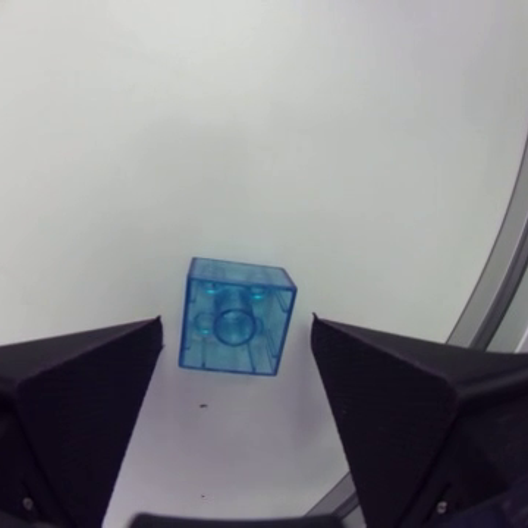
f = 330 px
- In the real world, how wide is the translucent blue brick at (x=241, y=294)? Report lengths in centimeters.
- 3.4 cm.
